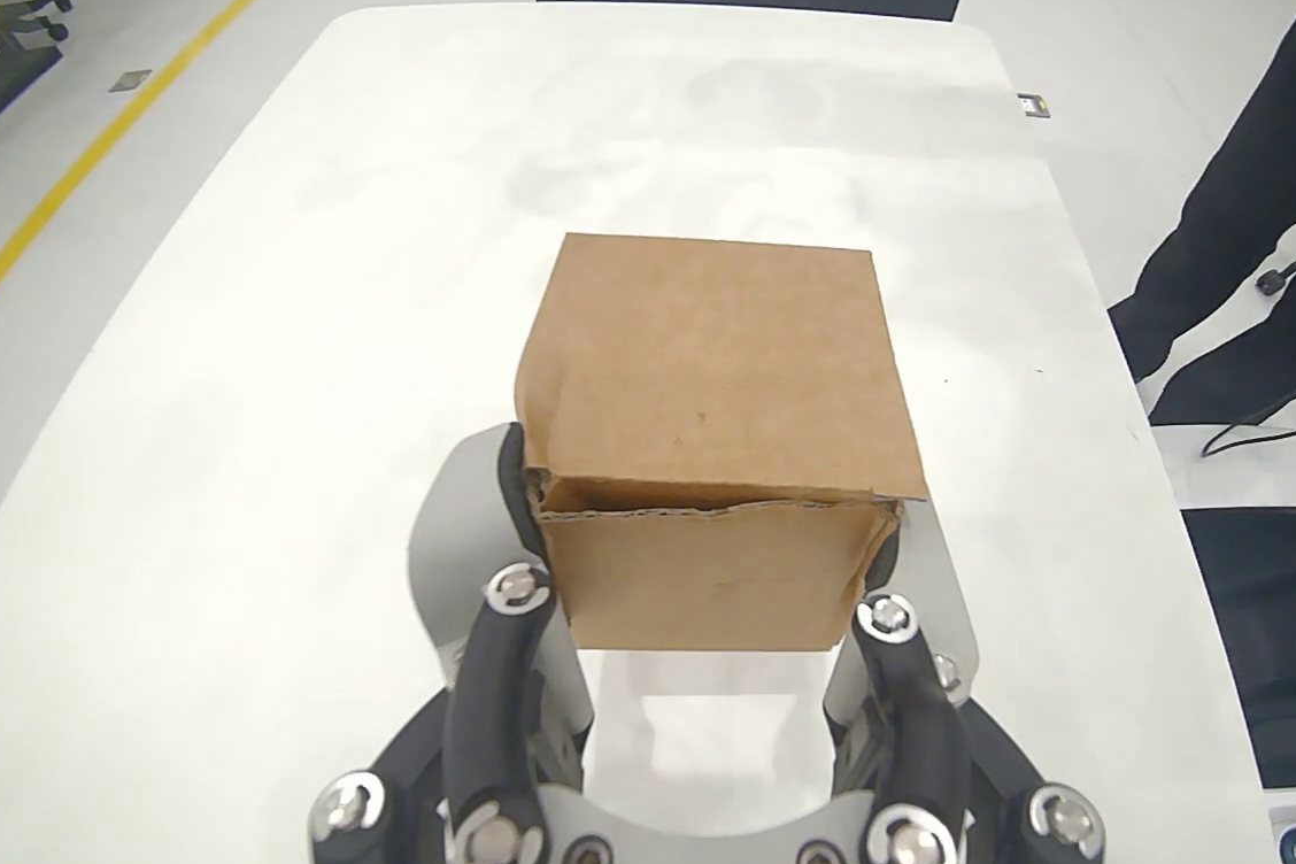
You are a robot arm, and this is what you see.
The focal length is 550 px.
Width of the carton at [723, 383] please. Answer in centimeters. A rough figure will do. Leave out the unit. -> 7
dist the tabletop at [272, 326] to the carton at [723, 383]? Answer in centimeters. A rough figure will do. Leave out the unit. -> 32
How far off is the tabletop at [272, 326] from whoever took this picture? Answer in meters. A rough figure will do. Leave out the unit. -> 0.31
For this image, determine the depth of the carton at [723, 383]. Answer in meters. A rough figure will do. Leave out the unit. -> 0.11
